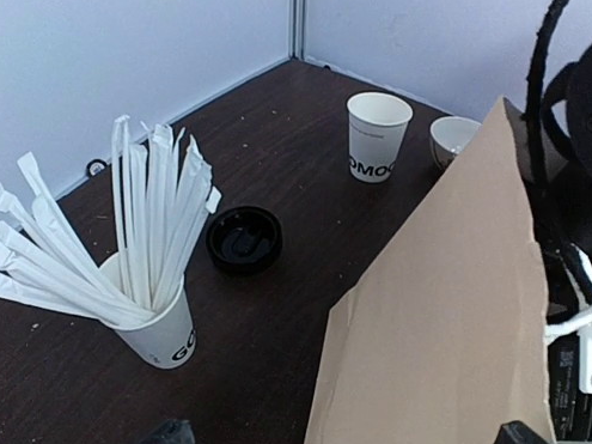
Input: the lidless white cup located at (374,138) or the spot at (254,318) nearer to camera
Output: spot at (254,318)
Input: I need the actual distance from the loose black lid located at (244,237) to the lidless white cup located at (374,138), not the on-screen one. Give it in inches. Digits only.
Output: 8.3
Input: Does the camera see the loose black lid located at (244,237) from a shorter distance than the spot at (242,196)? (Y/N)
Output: Y
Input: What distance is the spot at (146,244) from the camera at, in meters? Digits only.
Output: 0.335
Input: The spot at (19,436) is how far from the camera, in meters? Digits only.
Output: 0.319
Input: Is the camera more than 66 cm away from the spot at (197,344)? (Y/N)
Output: N
